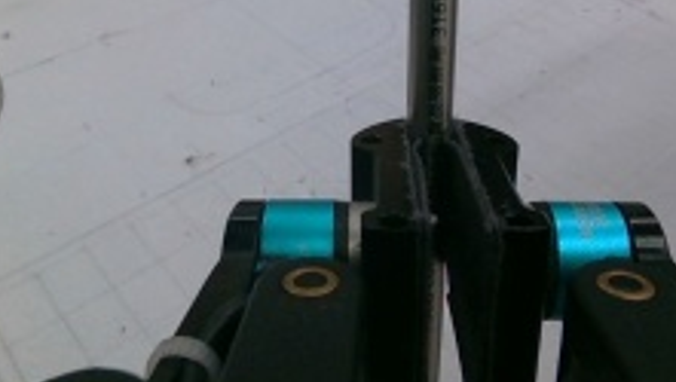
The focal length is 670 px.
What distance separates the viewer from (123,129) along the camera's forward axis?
1.058 feet

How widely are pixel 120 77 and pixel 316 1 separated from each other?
0.131 m

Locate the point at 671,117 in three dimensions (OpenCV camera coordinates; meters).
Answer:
(0.174, -0.038, 0.337)

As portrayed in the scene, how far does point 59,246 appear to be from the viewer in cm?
27.3

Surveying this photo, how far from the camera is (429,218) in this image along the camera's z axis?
8.0cm

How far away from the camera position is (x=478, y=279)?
0.269ft

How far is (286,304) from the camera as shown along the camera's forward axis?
69mm

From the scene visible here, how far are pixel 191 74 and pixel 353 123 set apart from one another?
0.094 meters

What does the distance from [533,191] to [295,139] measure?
11.4 cm

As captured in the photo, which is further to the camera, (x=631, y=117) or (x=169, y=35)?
(x=169, y=35)

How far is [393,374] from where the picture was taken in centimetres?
8.3

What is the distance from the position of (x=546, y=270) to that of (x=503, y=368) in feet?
0.043

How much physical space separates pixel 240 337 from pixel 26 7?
39.7 centimetres

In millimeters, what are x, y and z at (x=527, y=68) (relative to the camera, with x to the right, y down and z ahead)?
(106, -69, 365)

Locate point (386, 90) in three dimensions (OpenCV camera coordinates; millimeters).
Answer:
(26, -54, 348)

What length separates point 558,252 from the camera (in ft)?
0.263

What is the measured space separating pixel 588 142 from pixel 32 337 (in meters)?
0.258

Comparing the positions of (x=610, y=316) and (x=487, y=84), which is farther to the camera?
(x=487, y=84)

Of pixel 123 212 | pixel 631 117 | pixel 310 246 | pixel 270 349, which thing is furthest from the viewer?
pixel 631 117

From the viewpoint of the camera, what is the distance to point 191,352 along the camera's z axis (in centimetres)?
6.9

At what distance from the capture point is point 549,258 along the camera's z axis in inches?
3.11

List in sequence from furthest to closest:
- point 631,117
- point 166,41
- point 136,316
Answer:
1. point 166,41
2. point 631,117
3. point 136,316
